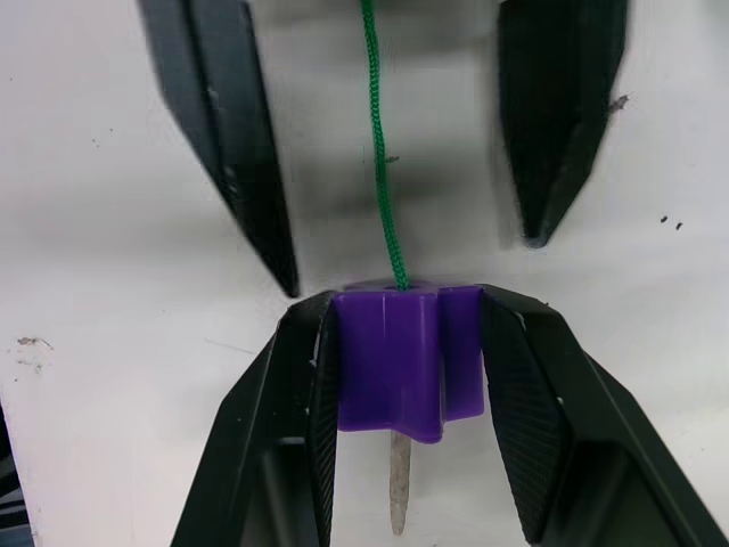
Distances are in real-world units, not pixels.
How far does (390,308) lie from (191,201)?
0.054 meters

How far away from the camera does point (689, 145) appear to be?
0.114 metres

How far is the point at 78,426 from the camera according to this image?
4.16 inches

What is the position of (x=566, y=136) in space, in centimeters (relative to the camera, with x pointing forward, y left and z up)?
(8.0, -3.7, 2.4)

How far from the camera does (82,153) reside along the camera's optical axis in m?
0.103

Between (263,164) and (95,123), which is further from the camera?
(95,123)

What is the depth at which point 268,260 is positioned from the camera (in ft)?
0.260

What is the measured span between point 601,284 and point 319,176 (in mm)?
77

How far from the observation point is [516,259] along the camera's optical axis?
0.365ft

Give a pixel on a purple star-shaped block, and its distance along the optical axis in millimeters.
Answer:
(393, 360), 87 millimeters

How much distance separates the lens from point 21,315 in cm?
10.3

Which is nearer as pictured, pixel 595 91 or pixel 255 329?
pixel 595 91

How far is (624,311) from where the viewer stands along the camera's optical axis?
0.115m

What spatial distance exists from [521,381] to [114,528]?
103 millimetres

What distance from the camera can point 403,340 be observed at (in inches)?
3.41

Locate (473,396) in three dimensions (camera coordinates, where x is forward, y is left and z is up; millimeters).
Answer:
(93, -23, -27)

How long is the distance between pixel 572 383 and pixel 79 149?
0.370 feet
